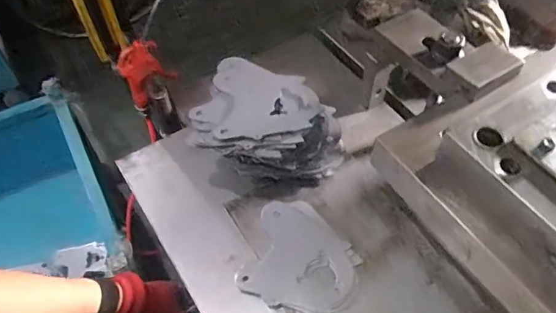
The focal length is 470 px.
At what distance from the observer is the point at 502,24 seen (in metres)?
0.726

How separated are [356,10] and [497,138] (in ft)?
1.614

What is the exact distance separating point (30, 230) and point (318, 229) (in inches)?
48.31

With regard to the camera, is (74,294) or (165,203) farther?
(165,203)

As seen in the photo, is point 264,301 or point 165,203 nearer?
point 264,301

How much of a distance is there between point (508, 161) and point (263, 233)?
30.8 centimetres

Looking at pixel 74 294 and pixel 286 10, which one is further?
pixel 286 10

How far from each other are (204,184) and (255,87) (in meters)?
0.155

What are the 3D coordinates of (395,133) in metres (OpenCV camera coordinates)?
(0.135, -0.026, 0.529)

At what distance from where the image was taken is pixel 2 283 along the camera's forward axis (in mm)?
426

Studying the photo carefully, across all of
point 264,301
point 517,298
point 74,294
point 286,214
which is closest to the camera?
point 517,298

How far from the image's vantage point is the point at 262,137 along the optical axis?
0.574 m

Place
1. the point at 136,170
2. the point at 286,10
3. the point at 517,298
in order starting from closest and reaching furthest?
the point at 517,298, the point at 136,170, the point at 286,10

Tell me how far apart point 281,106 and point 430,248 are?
0.263 meters

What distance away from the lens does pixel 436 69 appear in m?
0.591

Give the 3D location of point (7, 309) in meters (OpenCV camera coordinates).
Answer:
(-0.243, 0.138, 0.423)

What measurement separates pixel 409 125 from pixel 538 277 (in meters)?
0.202

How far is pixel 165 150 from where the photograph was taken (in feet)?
2.318

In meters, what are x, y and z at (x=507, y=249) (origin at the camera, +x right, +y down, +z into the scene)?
(0.224, 0.091, 0.448)

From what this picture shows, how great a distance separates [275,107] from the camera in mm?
614

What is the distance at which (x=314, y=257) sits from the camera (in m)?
0.581

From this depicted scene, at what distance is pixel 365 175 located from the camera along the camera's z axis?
2.170 ft

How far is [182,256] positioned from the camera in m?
0.605
